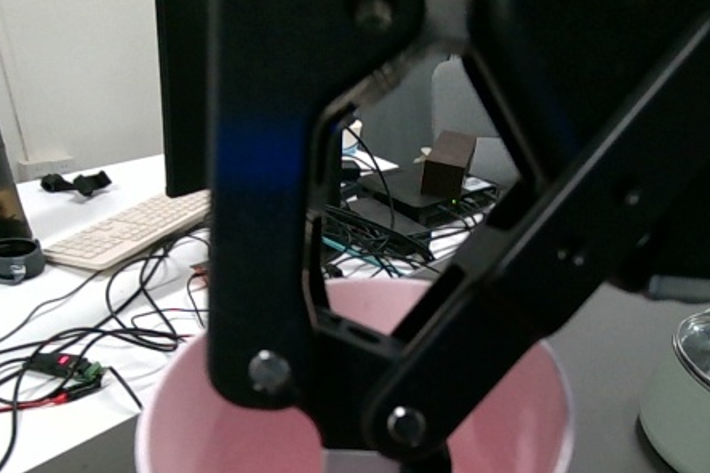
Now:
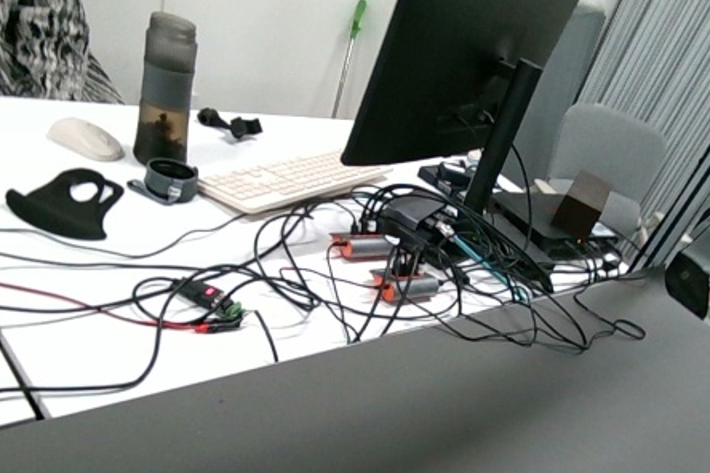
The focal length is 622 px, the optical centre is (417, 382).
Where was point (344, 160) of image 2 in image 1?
[170, 193]
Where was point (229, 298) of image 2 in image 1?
[85, 360]
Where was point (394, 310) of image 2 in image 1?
hidden
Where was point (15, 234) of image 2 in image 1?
out of view
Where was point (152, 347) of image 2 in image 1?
[10, 431]
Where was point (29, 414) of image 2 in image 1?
out of view
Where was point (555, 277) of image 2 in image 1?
[436, 244]
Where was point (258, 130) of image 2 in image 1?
[107, 182]
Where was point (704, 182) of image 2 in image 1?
hidden
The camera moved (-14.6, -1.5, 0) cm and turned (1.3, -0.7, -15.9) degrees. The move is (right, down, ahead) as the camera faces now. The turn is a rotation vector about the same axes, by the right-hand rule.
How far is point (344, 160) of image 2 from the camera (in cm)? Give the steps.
Same point in image 1: (170, 193)
Lens distortion: small
Corrected for the turn = (170, 193) rotated by (-1.3, 0.7, 15.9) degrees = (239, 150)
Parallax in x = 239 - 344 = -105 px
Pixels from centre = 239 - 417 = -178 px
Depth = (focal length × move right - pixels from centre × move ahead) / parallax = (622 × (-14.6) - (-178) × 0) / (-105) = (-9081.2 - 0) / (-105) = -9081.2 / (-105) = 86.5 cm
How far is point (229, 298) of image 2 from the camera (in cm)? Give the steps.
Same point in image 1: (85, 360)
Lens distortion: small
Corrected for the turn = (85, 360) rotated by (-1.3, 0.7, 15.9) degrees = (112, 286)
Parallax in x = 112 - 229 = -117 px
Pixels from centre = 112 - 417 = -305 px
Depth = (focal length × move right - pixels from centre × move ahead) / parallax = (622 × (-14.6) - (-305) × 0) / (-117) = (-9081.2 - 0) / (-117) = -9081.2 / (-117) = 77.6 cm
